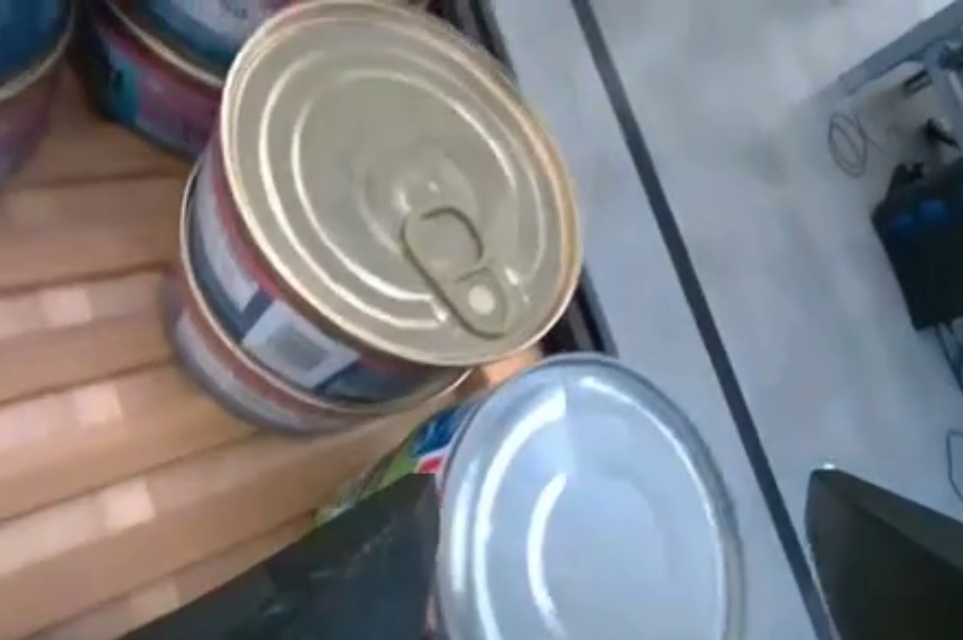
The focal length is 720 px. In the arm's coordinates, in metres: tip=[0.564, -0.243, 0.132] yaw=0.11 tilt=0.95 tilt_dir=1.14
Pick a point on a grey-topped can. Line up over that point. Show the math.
Grey-topped can: at (582, 573)
Spot straight below the gripper: (522, 545)
Offset right in the image ≈ 0.015 m
Offset up in the image ≈ -0.003 m
Image right, in the arm's axes = (cos(yaw), sin(yaw)) = (cos(0.11), sin(0.11)) = (0.994, 0.110)
Image up, in the arm's axes = (-sin(yaw), cos(yaw)) = (-0.110, 0.994)
Move = offset right × image right + offset up × image up = 0.015 × (0.994, 0.110) + (-0.003) × (-0.110, 0.994) = (0.015, -0.001) m
Target = tip + move = (0.564, -0.243) + (0.015, -0.001) = (0.579, -0.244) m
Length of the move = √(0.015² + (-0.001)²) = 0.015 m
Lined up before the move (within 0.02 m)? 0.015 < 0.02, so yes
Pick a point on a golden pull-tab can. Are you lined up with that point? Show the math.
Golden pull-tab can: at (398, 200)
Spot straight below the gripper: (522, 545)
Offset right in the image ≈ -0.026 m
Offset up in the image ≈ 0.072 m
Image right, in the arm's axes = (cos(yaw), sin(yaw)) = (cos(0.11), sin(0.11)) = (0.994, 0.110)
Image up, in the arm's axes = (-sin(yaw), cos(yaw)) = (-0.110, 0.994)
Move = offset right × image right + offset up × image up = -0.026 × (0.994, 0.110) + 0.072 × (-0.110, 0.994) = (-0.034, 0.069) m
Target = tip + move = (0.564, -0.243) + (-0.034, 0.069) = (0.530, -0.174) m
Length of the move = √((-0.034)² + 0.069²) = 0.077 m
Lined up (within 0.02 m)? 0.077 ≥ 0.02, so no
